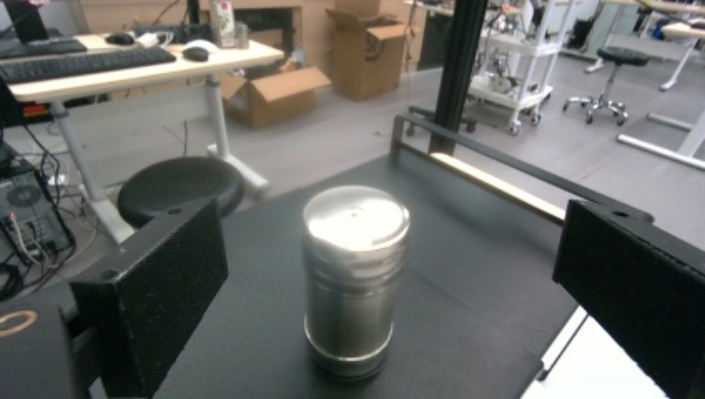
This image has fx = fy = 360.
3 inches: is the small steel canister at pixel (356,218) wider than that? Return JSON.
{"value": false}
